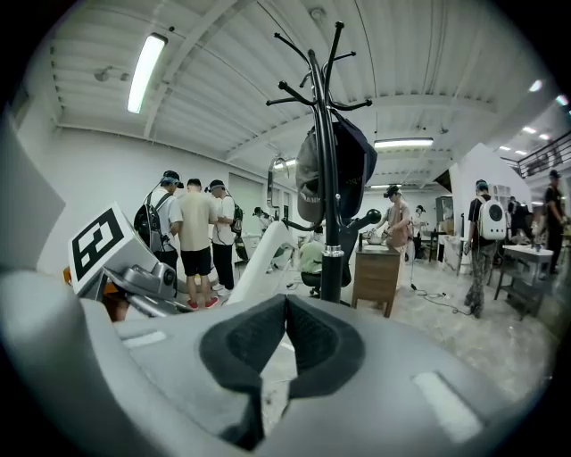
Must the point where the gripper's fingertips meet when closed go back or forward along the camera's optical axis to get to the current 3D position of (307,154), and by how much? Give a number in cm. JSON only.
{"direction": "forward", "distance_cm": 25.6}

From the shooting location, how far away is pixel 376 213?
166mm

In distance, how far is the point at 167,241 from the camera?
1.054m

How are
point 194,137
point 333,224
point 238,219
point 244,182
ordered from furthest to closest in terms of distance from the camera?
point 244,182, point 194,137, point 238,219, point 333,224

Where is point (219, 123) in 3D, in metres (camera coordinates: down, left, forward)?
(-1.943, 1.246, 1.993)

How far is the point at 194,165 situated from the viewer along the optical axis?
266.7 centimetres

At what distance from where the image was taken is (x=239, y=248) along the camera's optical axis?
6.357 feet

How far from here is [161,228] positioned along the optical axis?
39.93 inches

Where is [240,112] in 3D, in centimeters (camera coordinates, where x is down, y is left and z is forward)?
(-195.3, 78.2, 179.5)

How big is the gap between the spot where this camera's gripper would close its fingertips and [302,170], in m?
0.353

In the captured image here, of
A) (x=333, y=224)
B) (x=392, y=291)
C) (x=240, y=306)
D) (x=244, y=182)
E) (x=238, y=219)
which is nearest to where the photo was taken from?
(x=240, y=306)

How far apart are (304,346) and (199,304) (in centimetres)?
201.2

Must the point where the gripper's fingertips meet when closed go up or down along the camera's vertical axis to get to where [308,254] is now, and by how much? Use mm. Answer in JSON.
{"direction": "down", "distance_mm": 295}

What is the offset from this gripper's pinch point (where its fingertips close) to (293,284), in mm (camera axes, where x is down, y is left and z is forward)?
(947, -117, 2182)

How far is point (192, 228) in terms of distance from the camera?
128.6 centimetres

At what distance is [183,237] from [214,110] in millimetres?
2086

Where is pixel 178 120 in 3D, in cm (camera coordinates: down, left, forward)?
(-193.4, 195.1, 165.5)

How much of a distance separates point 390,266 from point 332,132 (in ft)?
4.693

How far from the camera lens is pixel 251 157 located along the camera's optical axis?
3397 millimetres

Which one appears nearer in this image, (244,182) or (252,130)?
(252,130)

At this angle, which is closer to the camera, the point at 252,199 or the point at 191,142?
the point at 191,142

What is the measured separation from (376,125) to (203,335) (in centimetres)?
318.7

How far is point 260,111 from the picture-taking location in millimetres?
1829

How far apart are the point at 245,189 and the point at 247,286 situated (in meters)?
4.279

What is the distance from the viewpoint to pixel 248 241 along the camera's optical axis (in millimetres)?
3519

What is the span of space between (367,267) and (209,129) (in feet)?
11.374

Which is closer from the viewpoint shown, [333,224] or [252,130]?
[333,224]
